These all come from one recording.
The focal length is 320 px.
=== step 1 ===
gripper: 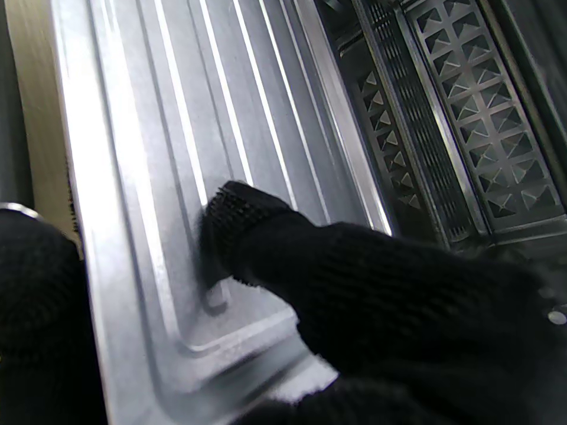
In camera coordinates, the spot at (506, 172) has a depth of 26.8 cm.
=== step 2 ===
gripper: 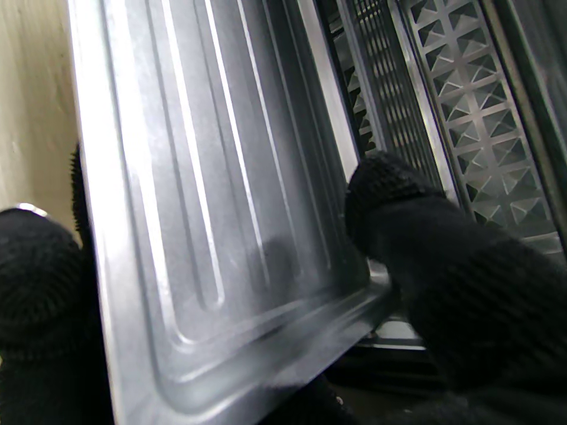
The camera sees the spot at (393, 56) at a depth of 27.8 cm.
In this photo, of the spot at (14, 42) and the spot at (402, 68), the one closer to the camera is the spot at (14, 42).
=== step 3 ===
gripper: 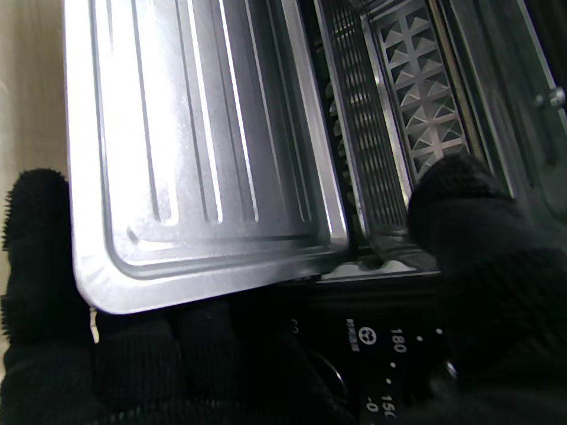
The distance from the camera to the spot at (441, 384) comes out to 10.6 cm.
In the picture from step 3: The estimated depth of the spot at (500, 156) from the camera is 24.6 cm.
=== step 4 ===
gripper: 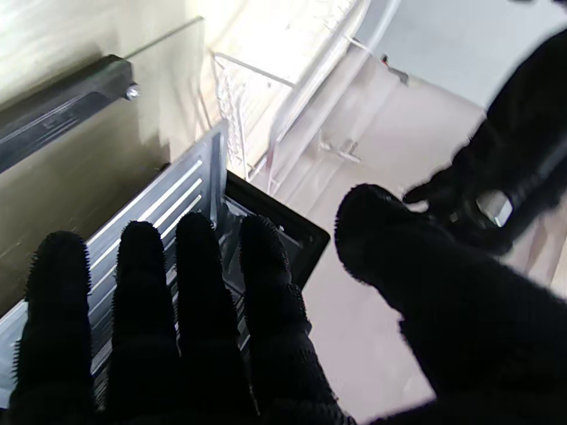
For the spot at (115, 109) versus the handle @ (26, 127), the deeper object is the spot at (115, 109).
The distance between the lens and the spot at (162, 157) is 33.3 cm.
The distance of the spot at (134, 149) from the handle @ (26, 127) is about 13.3 cm.
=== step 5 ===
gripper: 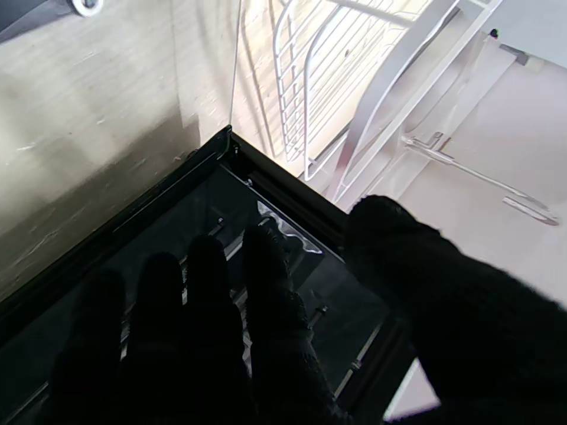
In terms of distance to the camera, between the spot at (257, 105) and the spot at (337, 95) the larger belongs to the spot at (337, 95).
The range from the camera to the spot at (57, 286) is 16.3 cm.
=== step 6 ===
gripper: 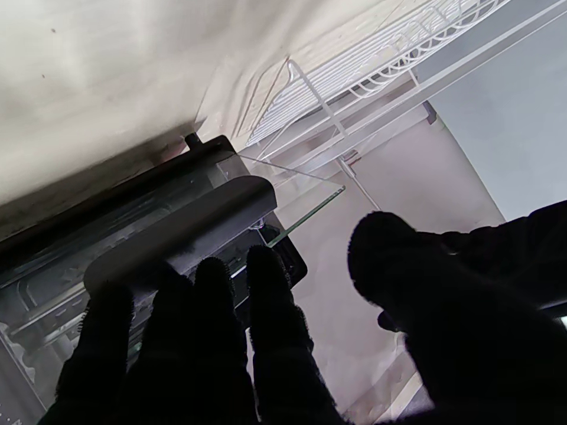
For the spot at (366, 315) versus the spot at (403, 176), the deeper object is the spot at (403, 176).
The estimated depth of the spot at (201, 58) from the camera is 19.8 cm.
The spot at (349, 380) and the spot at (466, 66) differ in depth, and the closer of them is the spot at (466, 66).
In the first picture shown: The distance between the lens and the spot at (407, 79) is 30.1 cm.
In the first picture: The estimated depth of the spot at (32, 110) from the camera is 12.8 cm.
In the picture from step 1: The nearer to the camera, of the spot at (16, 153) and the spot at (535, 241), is the spot at (16, 153).
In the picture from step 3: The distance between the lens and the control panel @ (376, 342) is 11.8 cm.
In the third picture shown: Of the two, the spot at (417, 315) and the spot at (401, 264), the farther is the spot at (401, 264).
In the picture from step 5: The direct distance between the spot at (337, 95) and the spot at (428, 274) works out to 42.7 cm.
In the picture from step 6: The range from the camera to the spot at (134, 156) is 29.2 cm.
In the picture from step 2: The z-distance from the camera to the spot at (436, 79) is 26.1 cm.
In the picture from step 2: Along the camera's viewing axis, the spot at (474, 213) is 25.1 cm out.
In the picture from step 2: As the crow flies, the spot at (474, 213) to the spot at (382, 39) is 15.8 cm.
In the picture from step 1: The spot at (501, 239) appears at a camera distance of 27.1 cm.
